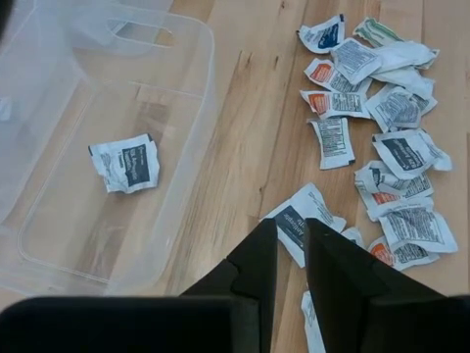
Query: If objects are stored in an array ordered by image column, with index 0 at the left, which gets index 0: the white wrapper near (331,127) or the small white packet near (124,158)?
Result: the small white packet
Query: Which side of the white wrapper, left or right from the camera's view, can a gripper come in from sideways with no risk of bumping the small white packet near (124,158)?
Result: right
